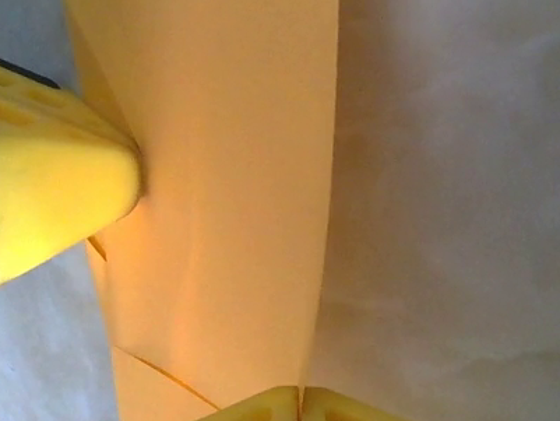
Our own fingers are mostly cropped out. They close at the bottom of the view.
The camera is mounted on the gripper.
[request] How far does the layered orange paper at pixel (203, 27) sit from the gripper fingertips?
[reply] The gap from the gripper tips to the layered orange paper at pixel (203, 27) is around 2.8 in.
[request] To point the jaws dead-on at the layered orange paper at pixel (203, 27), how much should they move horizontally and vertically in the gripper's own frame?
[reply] The in-plane displacement from the gripper axis to the layered orange paper at pixel (203, 27) amounts to 0.7 in left and 2.3 in up.
